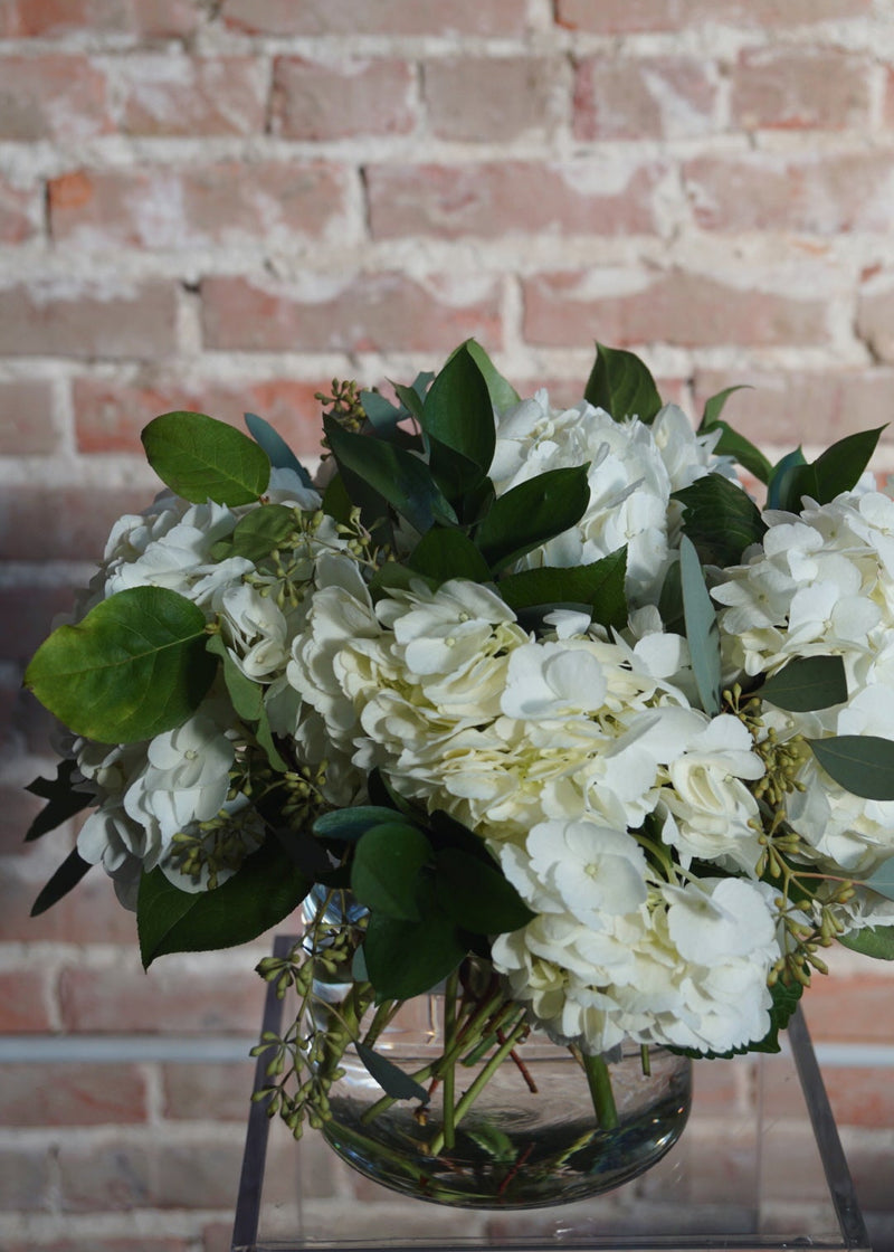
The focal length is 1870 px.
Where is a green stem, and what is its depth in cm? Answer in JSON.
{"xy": [600, 1092], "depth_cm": 87.2}
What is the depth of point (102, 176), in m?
1.274
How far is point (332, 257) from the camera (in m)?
1.286
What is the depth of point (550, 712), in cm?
73.4
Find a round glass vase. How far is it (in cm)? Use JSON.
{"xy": [505, 1119], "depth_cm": 86.9}
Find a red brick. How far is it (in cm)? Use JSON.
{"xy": [666, 313], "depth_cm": 129.7}
